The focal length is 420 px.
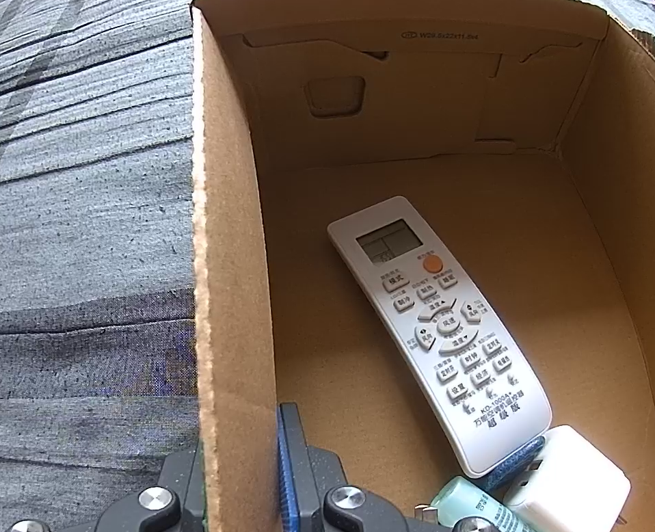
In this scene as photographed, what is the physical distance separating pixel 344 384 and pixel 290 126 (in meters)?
0.129

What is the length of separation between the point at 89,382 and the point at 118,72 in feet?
0.832

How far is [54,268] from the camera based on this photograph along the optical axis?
20.1cm

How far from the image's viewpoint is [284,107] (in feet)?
0.646

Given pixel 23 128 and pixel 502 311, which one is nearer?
pixel 502 311

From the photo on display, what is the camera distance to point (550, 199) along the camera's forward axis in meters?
0.231

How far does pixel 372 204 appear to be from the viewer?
223 millimetres

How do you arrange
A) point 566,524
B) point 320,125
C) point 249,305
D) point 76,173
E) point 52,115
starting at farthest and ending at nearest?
point 52,115, point 76,173, point 320,125, point 566,524, point 249,305

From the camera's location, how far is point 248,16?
15.1 centimetres

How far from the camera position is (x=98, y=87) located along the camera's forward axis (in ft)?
0.923

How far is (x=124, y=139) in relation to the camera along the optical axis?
24.9 centimetres

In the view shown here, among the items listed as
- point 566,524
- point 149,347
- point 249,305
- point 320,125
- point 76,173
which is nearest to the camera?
point 249,305

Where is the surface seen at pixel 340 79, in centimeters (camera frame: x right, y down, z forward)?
(0.9, -9.0, 19.0)

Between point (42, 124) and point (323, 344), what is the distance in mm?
273

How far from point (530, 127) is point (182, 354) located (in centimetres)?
23.7

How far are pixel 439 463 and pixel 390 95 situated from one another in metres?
0.174

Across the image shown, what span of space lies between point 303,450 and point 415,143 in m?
0.187

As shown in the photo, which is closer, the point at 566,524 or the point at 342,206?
the point at 566,524

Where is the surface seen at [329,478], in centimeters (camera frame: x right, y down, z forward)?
(0.2, 4.7, 8.5)

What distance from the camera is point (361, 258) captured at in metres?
0.194

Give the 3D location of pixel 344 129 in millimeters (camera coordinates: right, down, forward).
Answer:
(11, -72, 216)

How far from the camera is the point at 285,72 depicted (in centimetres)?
18.0

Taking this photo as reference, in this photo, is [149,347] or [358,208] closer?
[149,347]
